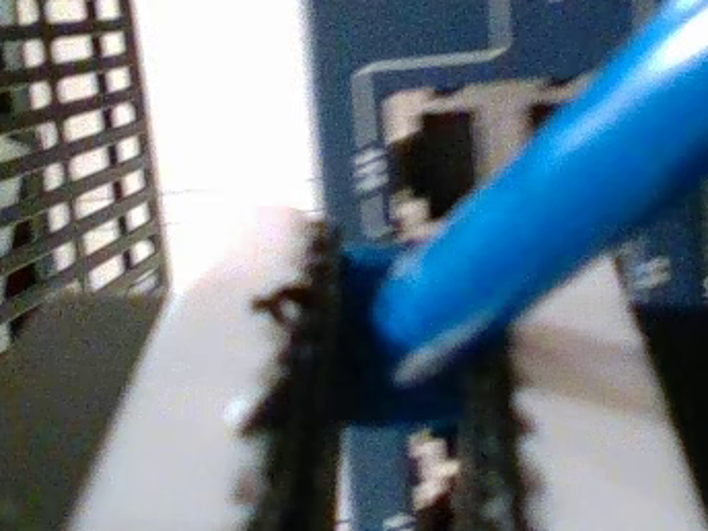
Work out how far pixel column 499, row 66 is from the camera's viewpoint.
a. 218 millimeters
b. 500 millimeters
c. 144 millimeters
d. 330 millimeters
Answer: c
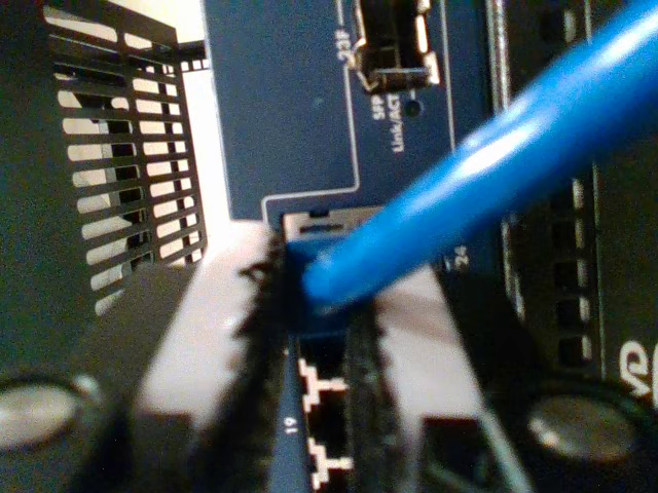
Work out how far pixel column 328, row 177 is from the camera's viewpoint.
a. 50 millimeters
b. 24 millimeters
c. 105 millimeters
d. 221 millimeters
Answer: c
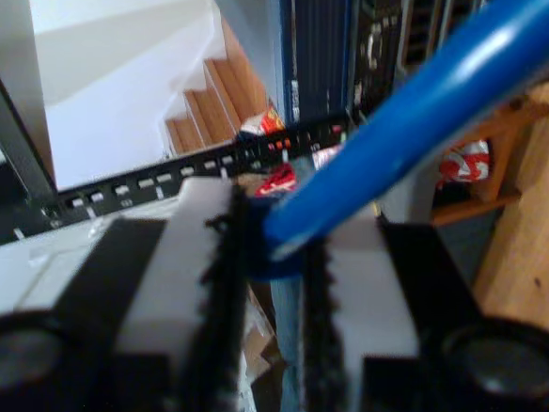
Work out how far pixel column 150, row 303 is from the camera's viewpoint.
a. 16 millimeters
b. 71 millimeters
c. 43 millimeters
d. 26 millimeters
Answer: b
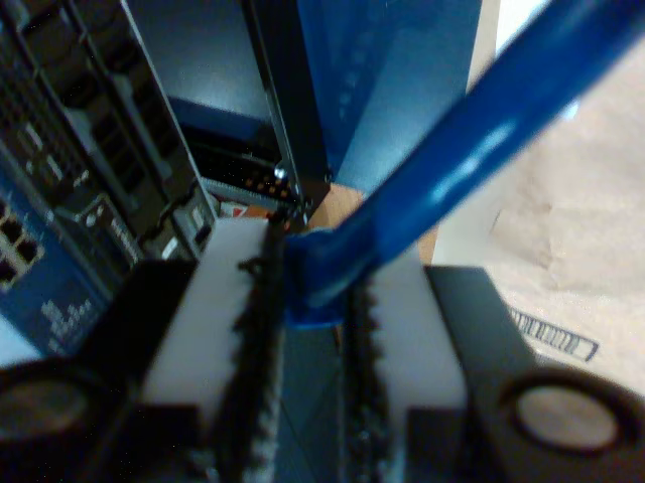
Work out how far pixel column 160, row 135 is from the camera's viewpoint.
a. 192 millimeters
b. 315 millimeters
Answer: b
